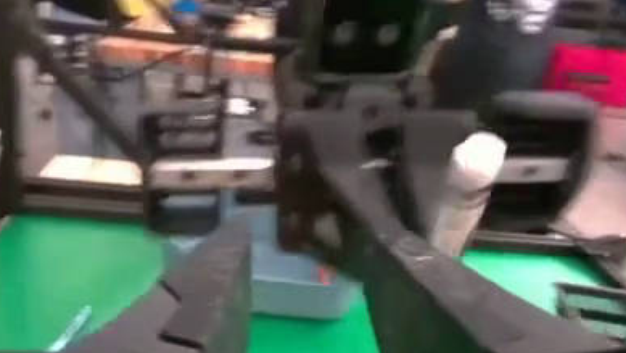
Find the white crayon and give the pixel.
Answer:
[470, 189]

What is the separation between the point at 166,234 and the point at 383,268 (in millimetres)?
149

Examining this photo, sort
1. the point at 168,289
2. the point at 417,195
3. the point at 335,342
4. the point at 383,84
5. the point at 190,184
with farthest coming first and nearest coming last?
the point at 335,342 > the point at 383,84 > the point at 190,184 > the point at 417,195 > the point at 168,289

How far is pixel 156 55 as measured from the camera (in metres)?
1.62

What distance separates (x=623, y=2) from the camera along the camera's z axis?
4951mm

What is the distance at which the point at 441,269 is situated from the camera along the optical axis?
0.272ft

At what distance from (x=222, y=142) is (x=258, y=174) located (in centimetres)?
2.0

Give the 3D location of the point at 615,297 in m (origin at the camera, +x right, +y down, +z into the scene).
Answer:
(0.297, 0.118, 0.544)

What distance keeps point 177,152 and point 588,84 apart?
5457 mm

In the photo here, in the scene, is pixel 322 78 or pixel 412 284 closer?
pixel 412 284

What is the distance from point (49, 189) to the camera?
25.10 inches

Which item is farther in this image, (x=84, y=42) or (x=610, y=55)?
(x=610, y=55)

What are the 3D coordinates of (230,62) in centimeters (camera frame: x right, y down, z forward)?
(-25.7, -35.5, 160.1)

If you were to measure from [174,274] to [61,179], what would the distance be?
655 mm

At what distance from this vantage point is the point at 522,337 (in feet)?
0.21

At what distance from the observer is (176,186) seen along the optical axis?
0.21 m

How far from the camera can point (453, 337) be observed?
7.1 centimetres

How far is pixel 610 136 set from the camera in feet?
15.05
